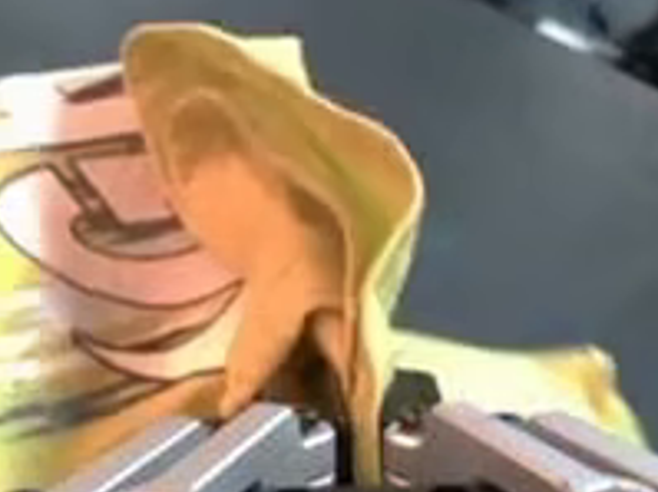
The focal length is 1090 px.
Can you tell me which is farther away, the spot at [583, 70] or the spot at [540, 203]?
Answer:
The spot at [583, 70]
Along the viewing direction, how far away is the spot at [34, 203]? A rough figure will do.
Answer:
Approximately 323 millimeters
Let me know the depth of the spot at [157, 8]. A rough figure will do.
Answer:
Approximately 476 millimeters
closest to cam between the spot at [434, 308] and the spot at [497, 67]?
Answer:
The spot at [434, 308]
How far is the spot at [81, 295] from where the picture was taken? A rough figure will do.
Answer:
Approximately 309 millimeters
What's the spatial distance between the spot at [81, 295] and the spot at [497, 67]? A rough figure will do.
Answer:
Approximately 404 millimeters
